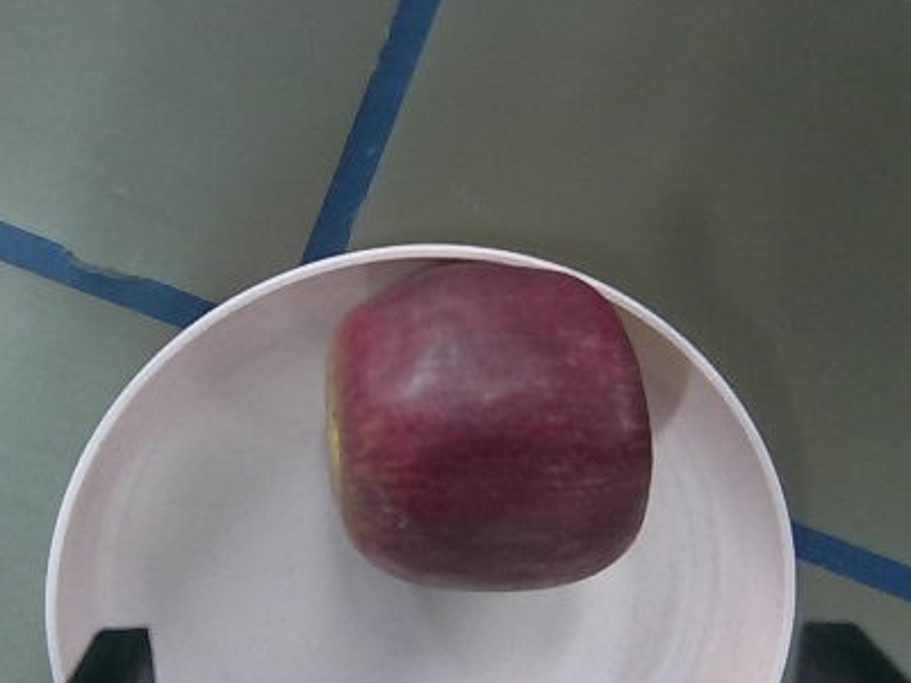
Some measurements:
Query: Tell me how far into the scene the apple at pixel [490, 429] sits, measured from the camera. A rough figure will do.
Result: Looks like 22 cm.
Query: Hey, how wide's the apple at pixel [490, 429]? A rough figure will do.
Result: It measures about 7 cm.
